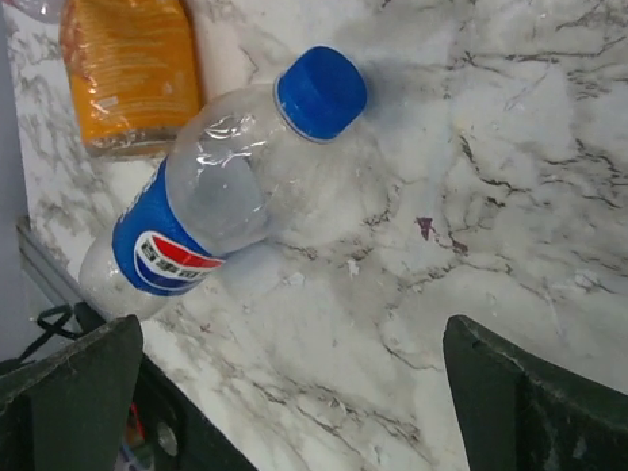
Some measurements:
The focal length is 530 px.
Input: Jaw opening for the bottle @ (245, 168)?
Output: 63 mm
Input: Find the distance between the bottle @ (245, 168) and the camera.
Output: 230 mm
